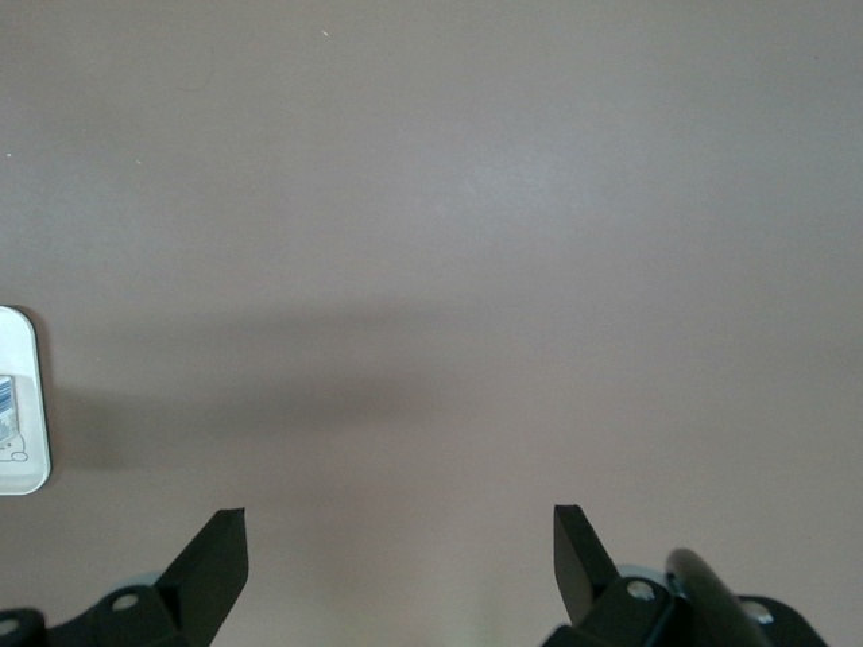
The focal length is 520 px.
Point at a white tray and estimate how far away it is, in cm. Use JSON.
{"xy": [24, 461], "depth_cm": 59.6}
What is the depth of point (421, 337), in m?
0.58
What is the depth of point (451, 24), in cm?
53.1
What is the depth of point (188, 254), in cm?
56.8
